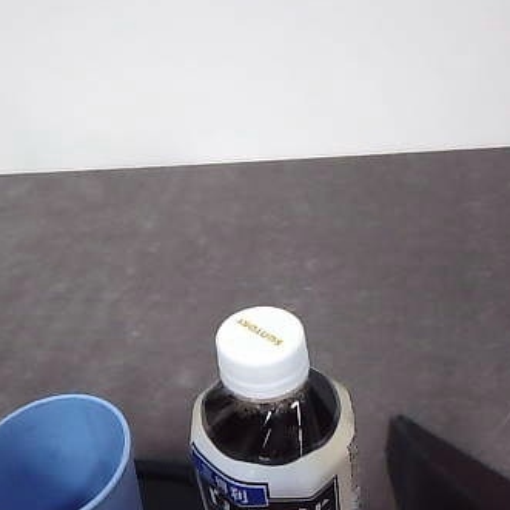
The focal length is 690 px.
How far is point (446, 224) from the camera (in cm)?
61.3
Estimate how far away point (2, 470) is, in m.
0.36
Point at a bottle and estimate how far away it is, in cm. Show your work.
Position in the image: (275, 424)
Edges: (200, 484), (356, 473)
Size in the image = √((356 - 200)² + (484 - 473)²) = 156 px
Physical size ≈ 5.6 cm
Distance = focal length · physical size / size in the image = 690 · 5.6 / 156 = 24.8 cm
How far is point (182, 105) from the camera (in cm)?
74.8
